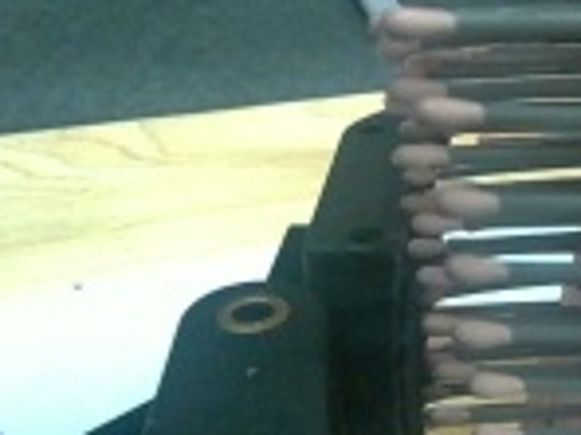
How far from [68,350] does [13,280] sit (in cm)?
5.0

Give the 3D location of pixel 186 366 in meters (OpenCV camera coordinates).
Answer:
(-0.008, 0.012, 0.071)

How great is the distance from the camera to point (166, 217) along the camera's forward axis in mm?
328

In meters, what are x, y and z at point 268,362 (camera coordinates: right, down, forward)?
(-0.001, 0.012, 0.071)

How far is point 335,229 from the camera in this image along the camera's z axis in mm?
86

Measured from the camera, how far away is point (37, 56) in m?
1.361

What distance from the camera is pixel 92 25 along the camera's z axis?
143.5 centimetres

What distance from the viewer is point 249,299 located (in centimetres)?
8.0

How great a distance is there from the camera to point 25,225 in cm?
32.0

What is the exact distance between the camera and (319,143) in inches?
14.64

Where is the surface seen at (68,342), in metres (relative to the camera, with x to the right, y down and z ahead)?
(-0.062, 0.036, 0.265)

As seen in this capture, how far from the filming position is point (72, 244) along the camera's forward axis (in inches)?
12.40

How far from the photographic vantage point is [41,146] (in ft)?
1.151
